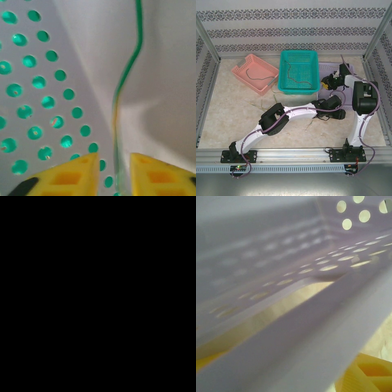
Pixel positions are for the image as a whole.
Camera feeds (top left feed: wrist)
Seen from the wrist camera, the lavender basket at x=187, y=82 is offset from the fingertips by 3.2 centimeters to the right.
